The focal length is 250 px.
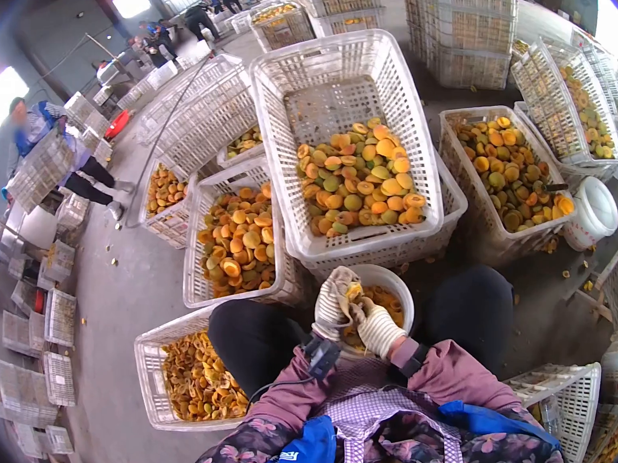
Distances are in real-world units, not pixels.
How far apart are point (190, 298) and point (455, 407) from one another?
757mm

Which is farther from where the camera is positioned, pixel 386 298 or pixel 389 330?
pixel 386 298

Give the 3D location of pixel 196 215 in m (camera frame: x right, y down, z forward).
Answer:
(-0.431, -0.061, 0.872)

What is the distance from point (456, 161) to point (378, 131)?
0.981 ft

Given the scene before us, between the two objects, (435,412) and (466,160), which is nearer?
(435,412)

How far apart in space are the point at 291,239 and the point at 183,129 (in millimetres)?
646

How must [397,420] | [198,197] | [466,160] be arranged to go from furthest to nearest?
[198,197]
[466,160]
[397,420]

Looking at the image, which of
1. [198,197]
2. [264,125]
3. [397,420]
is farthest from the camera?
[198,197]

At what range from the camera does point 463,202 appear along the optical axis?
0.562 meters

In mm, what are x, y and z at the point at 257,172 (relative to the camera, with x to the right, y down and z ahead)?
(-202, -231, 928)

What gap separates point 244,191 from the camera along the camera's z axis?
96.8cm

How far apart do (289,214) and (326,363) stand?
1.080ft

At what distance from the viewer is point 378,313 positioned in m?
0.405

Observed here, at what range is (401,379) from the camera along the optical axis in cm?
38.3

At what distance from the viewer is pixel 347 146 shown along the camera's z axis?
0.688 metres

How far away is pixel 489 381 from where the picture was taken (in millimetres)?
258

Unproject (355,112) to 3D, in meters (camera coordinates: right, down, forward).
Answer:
(0.148, -0.390, 0.723)

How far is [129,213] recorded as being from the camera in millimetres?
1610

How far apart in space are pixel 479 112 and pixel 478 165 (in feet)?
0.835

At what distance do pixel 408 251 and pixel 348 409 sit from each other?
20.81 inches

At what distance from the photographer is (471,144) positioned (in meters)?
0.690

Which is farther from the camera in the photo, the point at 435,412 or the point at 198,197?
the point at 198,197

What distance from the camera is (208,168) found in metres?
1.144
